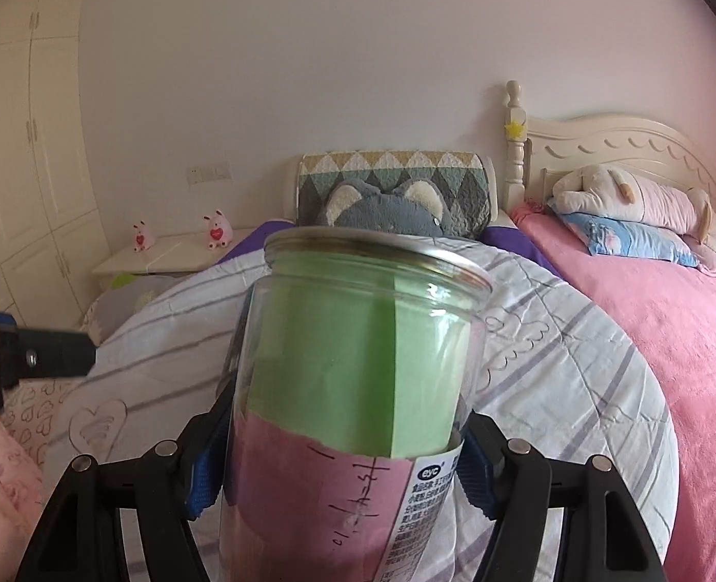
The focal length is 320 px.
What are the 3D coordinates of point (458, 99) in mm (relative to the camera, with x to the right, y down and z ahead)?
(392, -729, 1005)

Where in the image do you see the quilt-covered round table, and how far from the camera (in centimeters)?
[577,389], 18.5 centimeters

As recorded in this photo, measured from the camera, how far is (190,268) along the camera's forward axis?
3.559ft

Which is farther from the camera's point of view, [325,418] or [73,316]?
[73,316]

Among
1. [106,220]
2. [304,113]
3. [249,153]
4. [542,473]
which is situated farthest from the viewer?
[106,220]

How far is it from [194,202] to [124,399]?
1.426m

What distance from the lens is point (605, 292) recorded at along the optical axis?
58.4 centimetres

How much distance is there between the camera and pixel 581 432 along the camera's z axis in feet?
0.502

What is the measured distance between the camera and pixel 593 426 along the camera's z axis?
154 mm

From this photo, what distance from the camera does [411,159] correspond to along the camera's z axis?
1.041 meters

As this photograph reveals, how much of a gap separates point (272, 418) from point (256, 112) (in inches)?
54.57

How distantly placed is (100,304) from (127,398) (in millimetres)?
1165

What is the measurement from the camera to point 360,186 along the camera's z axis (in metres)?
0.963

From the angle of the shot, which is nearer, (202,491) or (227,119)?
(202,491)

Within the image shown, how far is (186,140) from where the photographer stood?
121.6 cm

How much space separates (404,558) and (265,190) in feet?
4.605

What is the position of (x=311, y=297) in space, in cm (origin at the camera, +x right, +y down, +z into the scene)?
(-1.0, 0.1, 6.6)

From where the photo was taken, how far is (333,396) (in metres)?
0.061

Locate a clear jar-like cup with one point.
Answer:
[351,389]
